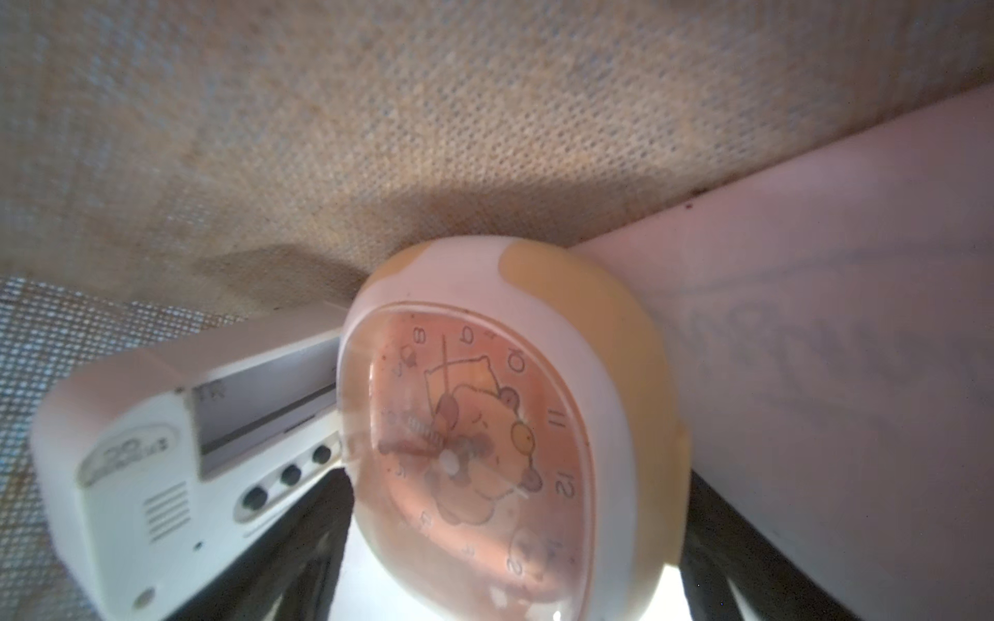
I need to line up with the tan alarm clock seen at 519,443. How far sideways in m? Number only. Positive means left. -0.005
